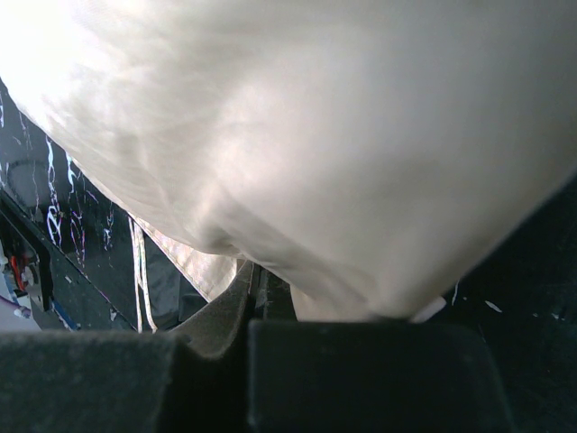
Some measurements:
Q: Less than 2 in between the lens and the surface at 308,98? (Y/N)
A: N
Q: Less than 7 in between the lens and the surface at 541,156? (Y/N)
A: Y
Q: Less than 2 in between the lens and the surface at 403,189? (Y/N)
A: N
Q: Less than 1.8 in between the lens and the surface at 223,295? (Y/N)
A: N
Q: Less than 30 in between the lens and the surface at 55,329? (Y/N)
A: Y
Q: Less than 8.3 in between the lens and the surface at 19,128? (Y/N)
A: N
